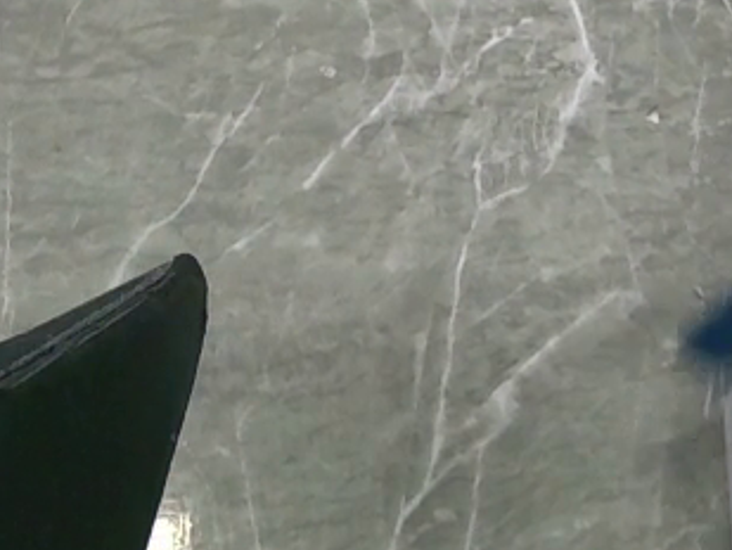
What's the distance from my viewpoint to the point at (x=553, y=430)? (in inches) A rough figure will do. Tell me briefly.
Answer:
The depth of the point at (x=553, y=430) is 16 in.
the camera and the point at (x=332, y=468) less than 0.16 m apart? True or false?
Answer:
False
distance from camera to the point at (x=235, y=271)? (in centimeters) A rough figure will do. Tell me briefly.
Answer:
In camera coordinates, the point at (x=235, y=271) has a depth of 41 cm.
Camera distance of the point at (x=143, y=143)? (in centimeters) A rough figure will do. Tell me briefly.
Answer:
The point at (x=143, y=143) appears at a camera distance of 42 cm.
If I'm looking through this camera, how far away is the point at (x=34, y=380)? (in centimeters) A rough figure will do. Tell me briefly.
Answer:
Along the camera's viewing axis, the point at (x=34, y=380) is 10 cm out.
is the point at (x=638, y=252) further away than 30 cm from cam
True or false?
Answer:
True
